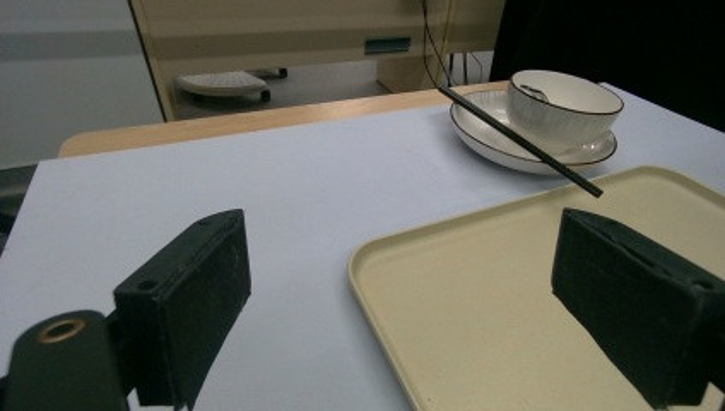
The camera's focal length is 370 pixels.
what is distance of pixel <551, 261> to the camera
Approx. 28.9 cm

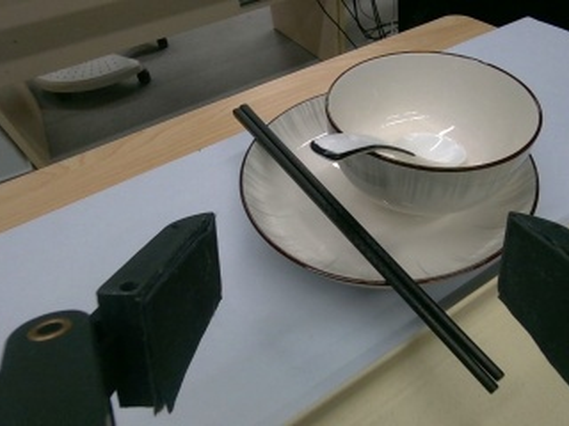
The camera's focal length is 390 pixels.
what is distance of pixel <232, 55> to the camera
Approx. 173.2 cm

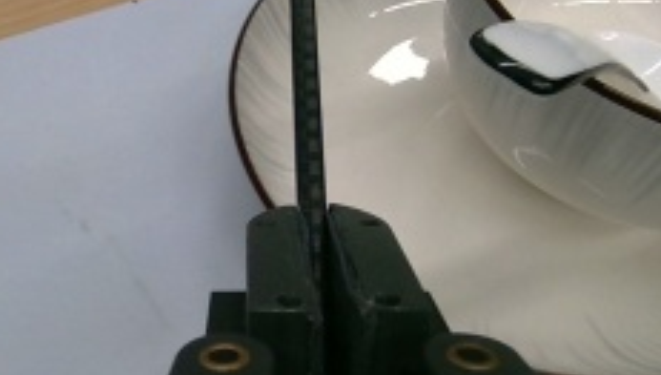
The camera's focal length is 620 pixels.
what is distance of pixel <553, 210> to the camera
Approx. 19.4 cm

